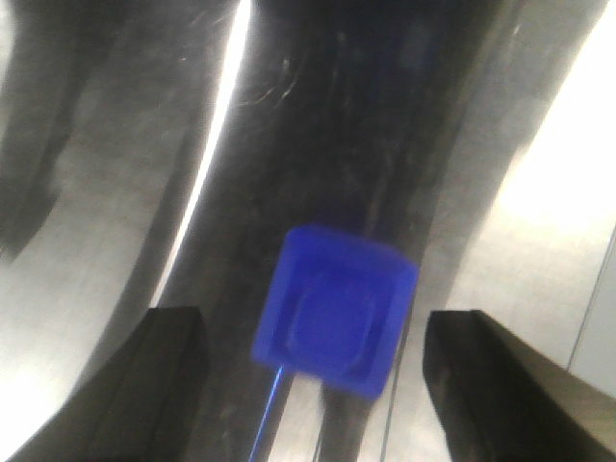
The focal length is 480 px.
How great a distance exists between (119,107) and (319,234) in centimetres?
12.1

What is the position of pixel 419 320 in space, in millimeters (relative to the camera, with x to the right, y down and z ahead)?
(53, 49, 223)

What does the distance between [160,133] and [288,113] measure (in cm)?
6.2

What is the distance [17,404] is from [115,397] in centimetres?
18.9

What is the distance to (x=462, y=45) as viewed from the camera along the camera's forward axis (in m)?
0.226

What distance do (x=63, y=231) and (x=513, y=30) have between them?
232mm

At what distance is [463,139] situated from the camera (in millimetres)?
224

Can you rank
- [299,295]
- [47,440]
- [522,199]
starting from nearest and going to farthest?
[47,440], [299,295], [522,199]

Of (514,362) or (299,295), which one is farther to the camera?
(299,295)

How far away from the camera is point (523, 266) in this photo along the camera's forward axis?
222 millimetres

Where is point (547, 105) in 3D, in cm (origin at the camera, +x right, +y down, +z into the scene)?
(11.2, -5.2, 22.3)

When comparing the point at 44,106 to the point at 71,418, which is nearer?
the point at 71,418

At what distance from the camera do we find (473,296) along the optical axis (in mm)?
222

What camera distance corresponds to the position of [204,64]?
0.230 metres

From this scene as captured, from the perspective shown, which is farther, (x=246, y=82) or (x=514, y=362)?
(x=246, y=82)

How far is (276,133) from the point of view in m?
0.227

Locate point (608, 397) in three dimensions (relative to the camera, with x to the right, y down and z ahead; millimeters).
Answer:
(47, 28, 75)

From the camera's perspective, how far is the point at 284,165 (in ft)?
0.741

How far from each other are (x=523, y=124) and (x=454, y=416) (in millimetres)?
171

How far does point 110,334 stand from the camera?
0.226 m

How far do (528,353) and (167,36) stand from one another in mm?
212

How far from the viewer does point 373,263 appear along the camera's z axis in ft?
0.542

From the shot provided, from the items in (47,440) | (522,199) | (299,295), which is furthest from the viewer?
(522,199)
